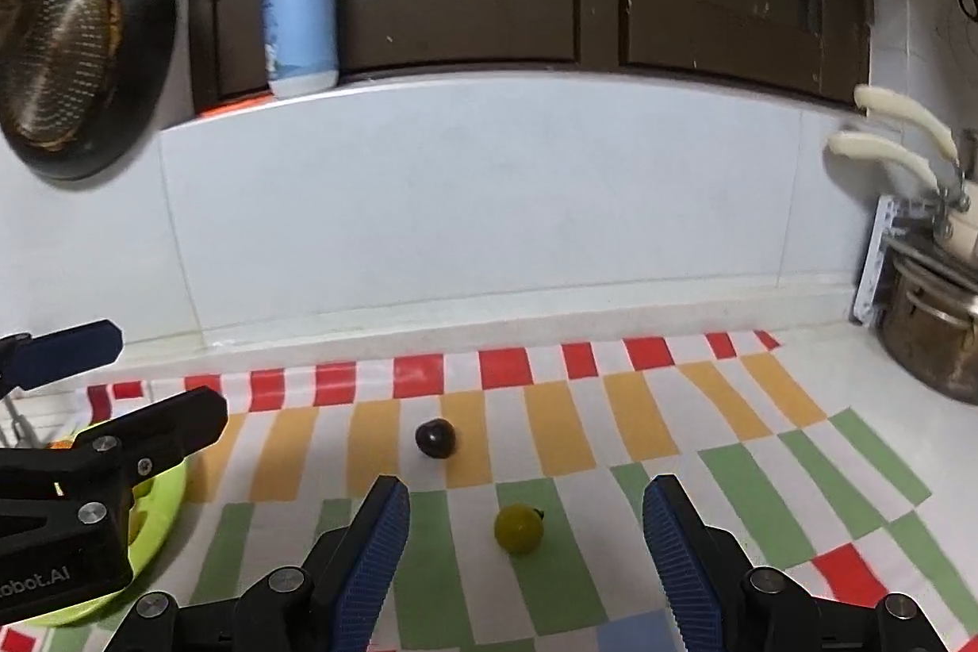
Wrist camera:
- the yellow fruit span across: 3cm
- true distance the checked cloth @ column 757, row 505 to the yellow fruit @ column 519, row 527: 16cm
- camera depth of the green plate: 25cm
